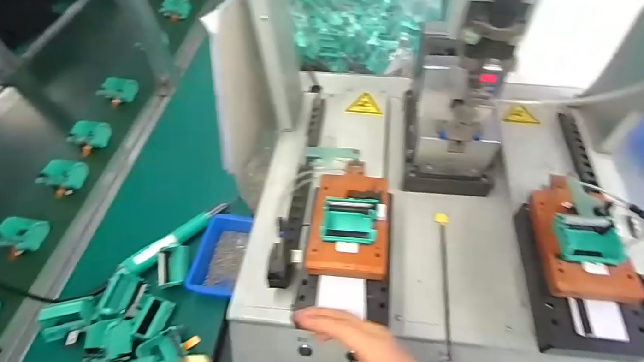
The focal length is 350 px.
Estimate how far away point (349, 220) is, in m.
0.45
